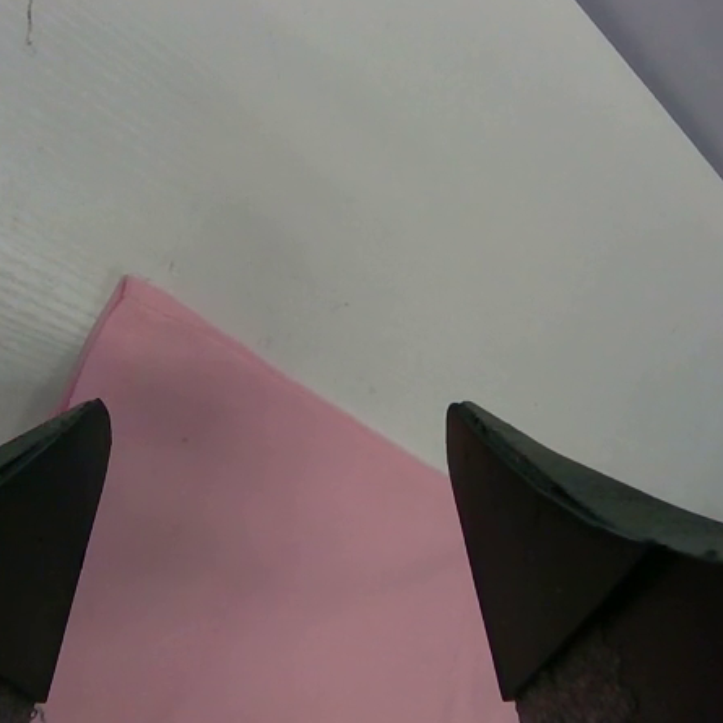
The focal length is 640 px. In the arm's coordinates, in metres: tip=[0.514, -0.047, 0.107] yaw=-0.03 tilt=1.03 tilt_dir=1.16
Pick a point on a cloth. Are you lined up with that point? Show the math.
Cloth: at (277, 575)
Where the gripper would land if lowered straight down: (157, 391)
Gap right in the image ≈ 0.049 m
Gap up in the image ≈ -0.073 m
Image right, in the arm's axes = (cos(yaw), sin(yaw)) = (cos(-0.03), sin(-0.03)) = (1.000, -0.030)
Image up, in the arm's axes = (-sin(yaw), cos(yaw)) = (0.030, 1.000)
Move = gap right × image right + gap up × image up = 0.049 × (1.000, -0.030) + (-0.073) × (0.030, 1.000) = (0.047, -0.074) m
New position = tip + move = (0.514, -0.047) + (0.047, -0.074) = (0.561, -0.121) m
Distance to move = √(0.047² + (-0.074)²) = 0.088 m
Lined up (within 0.02 m)? 0.088 ≥ 0.02, so no
